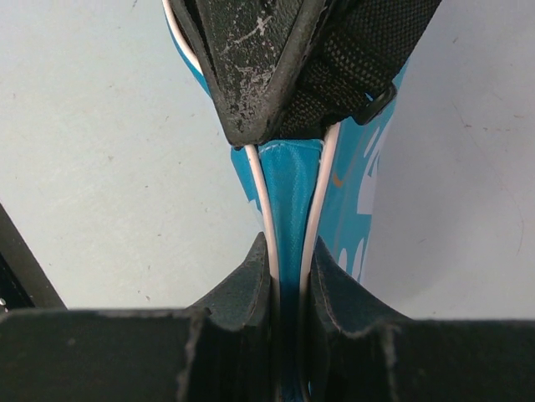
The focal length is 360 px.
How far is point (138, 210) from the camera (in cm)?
29.7
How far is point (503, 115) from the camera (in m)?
0.37
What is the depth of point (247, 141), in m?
0.10
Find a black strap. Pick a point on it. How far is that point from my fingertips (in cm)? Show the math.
Where the fingertips would meet: pixel (291, 242), depth: about 14.9 cm
Black strap: pixel (345, 88), depth: about 9.3 cm
Forward = object depth - fingertip depth = 9.3 - 14.9 = -5.6 cm
Right of the fingertips: about 1.5 cm
Down from the fingertips: about -4.6 cm
Total distance = sqrt(forward^2 + right^2 + down^2) = sqrt((-5.6)^2 + 1.5^2 + (-4.6)^2) = 7.4 cm
